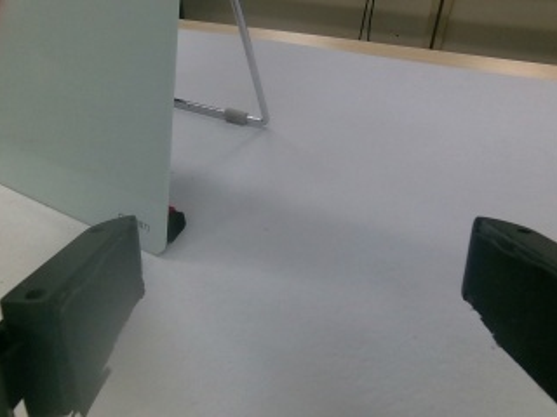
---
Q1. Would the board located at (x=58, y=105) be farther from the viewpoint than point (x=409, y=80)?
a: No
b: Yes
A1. a

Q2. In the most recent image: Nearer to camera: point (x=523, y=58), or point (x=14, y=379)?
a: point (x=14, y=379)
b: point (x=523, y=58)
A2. a

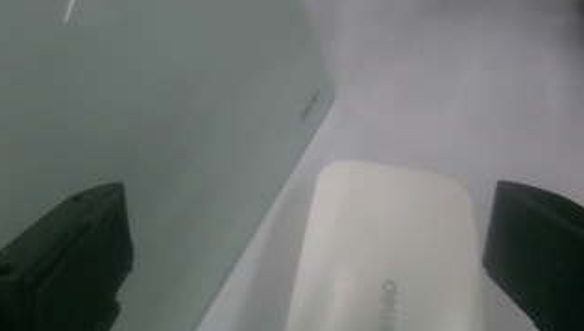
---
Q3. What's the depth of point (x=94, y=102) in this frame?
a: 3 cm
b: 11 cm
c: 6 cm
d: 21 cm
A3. b

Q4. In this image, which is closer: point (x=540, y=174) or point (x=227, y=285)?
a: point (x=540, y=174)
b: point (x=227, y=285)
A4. b

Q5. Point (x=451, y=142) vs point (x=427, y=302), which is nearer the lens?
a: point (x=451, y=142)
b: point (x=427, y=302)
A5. b

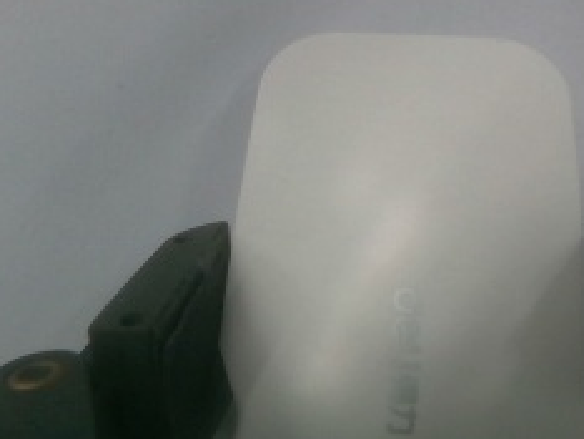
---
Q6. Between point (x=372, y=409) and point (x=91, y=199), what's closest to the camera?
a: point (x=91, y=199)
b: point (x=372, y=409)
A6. b

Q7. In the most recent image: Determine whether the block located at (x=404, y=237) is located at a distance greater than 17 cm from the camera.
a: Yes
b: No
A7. b

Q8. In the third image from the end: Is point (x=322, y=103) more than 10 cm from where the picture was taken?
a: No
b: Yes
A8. b

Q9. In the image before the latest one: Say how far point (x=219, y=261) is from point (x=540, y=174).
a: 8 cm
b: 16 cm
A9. b

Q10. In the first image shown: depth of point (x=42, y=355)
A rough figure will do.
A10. 6 cm

